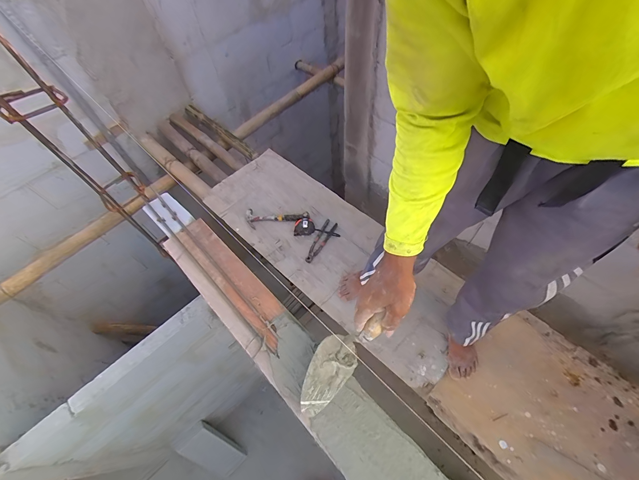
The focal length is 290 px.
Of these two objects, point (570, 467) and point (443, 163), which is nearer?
point (443, 163)

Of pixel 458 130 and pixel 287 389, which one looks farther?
pixel 287 389

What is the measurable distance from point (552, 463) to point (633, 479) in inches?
7.53

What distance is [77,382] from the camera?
2.05 m

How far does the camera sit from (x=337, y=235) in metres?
1.23

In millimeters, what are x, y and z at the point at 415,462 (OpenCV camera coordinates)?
(141, 326, 427)

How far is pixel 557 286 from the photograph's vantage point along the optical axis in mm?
555

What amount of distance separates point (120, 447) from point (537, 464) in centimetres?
181.4

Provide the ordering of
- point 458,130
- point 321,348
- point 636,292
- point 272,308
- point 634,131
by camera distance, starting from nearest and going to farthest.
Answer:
point 634,131 < point 458,130 < point 321,348 < point 272,308 < point 636,292

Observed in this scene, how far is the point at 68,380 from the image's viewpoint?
200.8 centimetres

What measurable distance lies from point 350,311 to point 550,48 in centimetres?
93.8

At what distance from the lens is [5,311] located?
1.74 meters

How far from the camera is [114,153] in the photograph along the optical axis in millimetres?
1704

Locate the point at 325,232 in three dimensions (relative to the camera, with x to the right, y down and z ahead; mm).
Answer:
(25, -30, 1232)

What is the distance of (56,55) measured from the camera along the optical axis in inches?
51.06

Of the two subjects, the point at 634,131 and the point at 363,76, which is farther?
the point at 363,76

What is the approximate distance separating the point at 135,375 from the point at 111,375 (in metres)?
0.09

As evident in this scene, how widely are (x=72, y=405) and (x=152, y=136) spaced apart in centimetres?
141.7

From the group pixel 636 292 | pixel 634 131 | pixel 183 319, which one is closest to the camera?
pixel 634 131

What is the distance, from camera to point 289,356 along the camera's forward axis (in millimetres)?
514

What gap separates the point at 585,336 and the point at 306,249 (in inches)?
45.68

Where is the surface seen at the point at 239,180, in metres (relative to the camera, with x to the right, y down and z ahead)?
(-0.391, -0.289, 1.412)

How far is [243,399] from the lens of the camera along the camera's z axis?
246.7 centimetres
